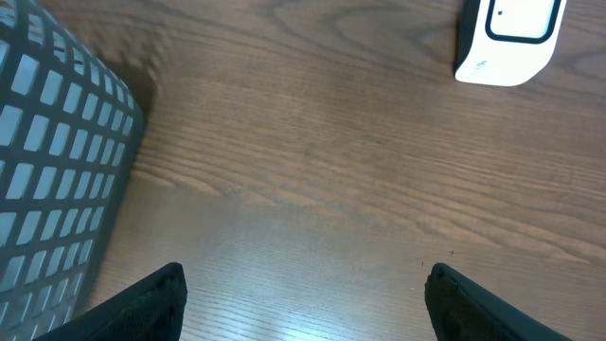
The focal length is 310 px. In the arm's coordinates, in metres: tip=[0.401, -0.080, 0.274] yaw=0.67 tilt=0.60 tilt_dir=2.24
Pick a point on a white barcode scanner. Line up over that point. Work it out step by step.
White barcode scanner: pixel (509, 27)
Where the gripper would land: (303, 230)
Error right in the picture ≈ 0.221 m
Error up in the picture ≈ 0.222 m
Picture right, in the arm's axes = (cos(yaw), sin(yaw)) = (cos(0.67), sin(0.67)) = (0.784, 0.621)
Picture up, in the arm's axes = (-sin(yaw), cos(yaw)) = (-0.621, 0.784)
Move = error right · picture right + error up · picture up = 0.221 · (0.784, 0.621) + 0.222 · (-0.621, 0.784) = (0.035, 0.311) m
Target = tip + move = (0.401, -0.080) + (0.035, 0.311) = (0.436, 0.231) m
Distance to move = √(0.035² + 0.311²) = 0.313 m
Lined up before moving (within 0.02 m)? 0.313 ≥ 0.02, so no
